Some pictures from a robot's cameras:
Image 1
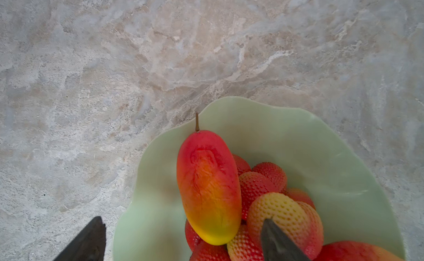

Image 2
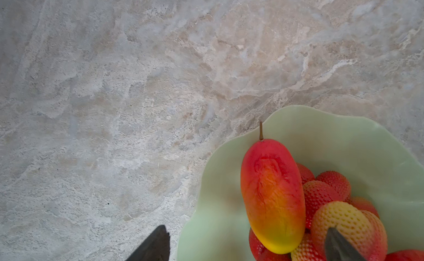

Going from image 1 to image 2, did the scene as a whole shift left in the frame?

No

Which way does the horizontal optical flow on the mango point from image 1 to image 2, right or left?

Right

